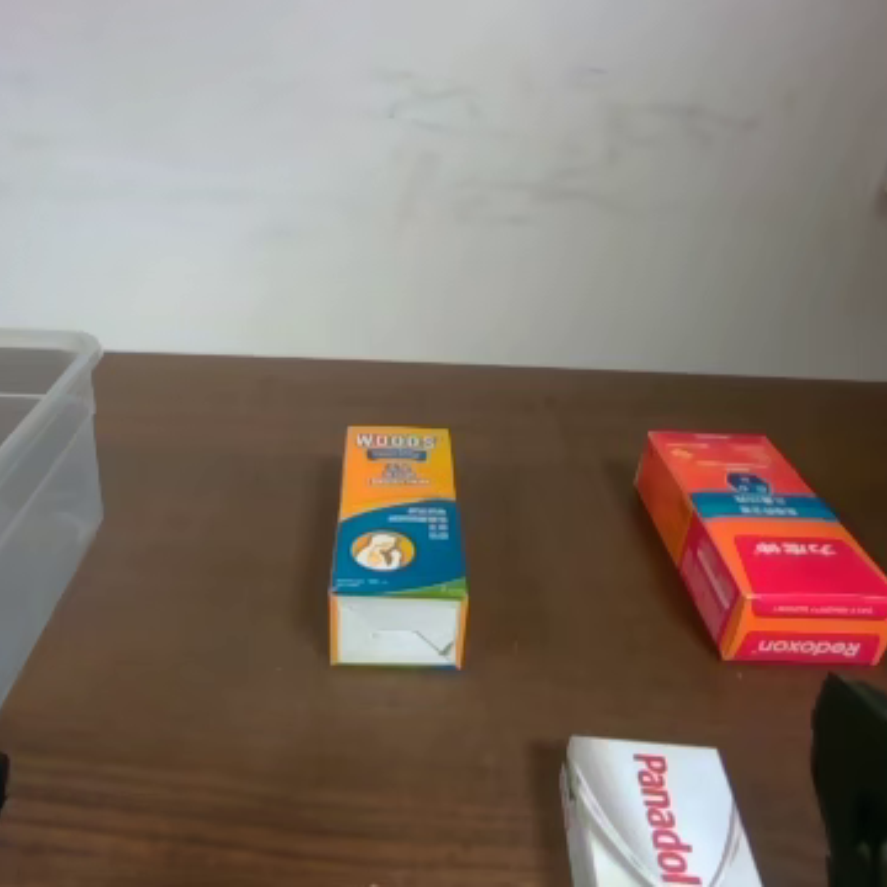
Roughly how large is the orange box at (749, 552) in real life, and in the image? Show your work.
Real size ≈ 14.8 cm
Edges: (649, 435), (846, 665)
Apparent size = sqrt((846 - 649)^2 + (665 - 435)^2) = 303 px
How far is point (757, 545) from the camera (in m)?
0.356
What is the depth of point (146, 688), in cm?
32.6
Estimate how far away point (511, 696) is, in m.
0.324
